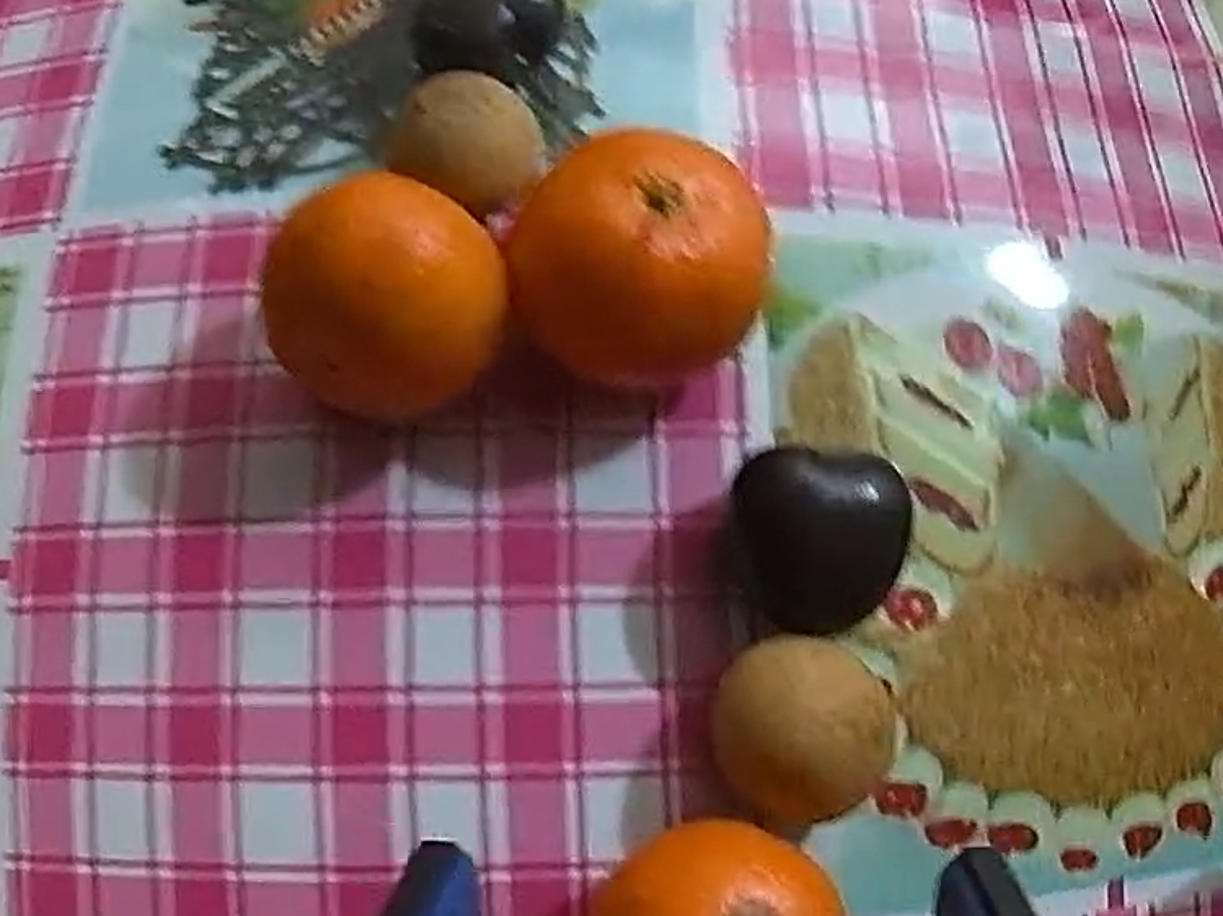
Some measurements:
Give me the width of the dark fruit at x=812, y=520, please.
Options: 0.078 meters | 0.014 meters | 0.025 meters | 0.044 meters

0.025 meters

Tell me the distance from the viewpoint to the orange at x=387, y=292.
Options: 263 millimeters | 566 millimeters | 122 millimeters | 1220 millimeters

122 millimeters

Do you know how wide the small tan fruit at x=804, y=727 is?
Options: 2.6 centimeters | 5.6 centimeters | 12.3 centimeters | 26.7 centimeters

2.6 centimeters

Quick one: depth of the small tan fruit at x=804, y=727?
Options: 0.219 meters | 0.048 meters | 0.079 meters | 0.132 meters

0.132 meters

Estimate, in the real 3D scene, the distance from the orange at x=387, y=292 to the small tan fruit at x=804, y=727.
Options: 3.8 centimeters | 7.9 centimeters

7.9 centimeters

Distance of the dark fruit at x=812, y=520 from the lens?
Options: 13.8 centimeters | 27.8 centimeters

13.8 centimeters

